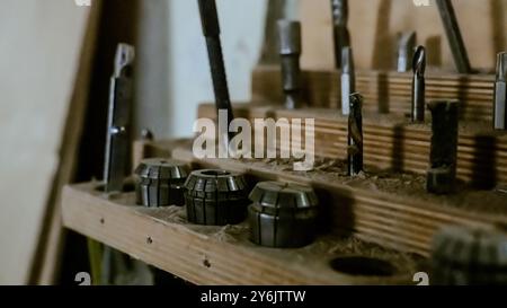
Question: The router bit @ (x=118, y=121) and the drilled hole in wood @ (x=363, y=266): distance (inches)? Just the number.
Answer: 7.6

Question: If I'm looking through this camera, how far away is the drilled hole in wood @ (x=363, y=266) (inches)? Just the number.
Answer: 19.9

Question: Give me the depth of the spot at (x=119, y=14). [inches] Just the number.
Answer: 32.3

